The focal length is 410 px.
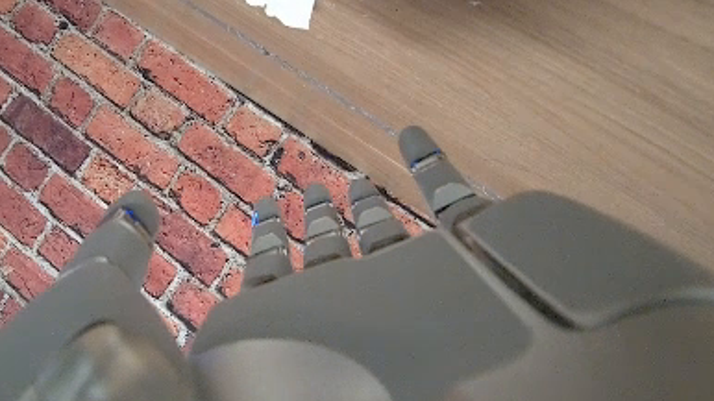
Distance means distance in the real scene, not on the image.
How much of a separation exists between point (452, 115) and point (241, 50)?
263 mm

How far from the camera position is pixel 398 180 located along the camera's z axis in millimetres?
588

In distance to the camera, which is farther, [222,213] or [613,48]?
[222,213]

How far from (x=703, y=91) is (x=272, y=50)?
0.312 metres

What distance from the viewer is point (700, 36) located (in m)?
0.165

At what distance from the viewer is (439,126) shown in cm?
34.9

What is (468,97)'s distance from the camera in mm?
281

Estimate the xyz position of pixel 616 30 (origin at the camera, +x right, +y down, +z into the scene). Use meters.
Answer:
(0.094, -0.060, 0.178)

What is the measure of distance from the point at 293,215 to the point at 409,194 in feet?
0.603

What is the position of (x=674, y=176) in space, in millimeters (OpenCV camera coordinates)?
(153, -13, 250)

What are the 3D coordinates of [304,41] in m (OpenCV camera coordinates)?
(-0.044, -0.122, 0.335)

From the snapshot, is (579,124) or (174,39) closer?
(579,124)

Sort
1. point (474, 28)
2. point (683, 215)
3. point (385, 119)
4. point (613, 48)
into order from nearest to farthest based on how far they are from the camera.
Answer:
point (613, 48) → point (474, 28) → point (683, 215) → point (385, 119)

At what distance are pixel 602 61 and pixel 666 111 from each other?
3.4cm

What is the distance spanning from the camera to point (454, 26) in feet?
0.726

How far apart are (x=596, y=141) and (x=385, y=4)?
13.1 cm

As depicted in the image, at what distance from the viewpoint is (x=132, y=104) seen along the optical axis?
64.2 cm

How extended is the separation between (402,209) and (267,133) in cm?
24.8

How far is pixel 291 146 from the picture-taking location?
0.678 metres

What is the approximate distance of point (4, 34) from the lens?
2.024 ft

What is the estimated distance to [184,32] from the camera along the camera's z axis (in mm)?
513

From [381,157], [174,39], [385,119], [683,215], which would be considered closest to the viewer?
[683,215]

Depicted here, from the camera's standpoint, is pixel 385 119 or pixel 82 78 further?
pixel 82 78
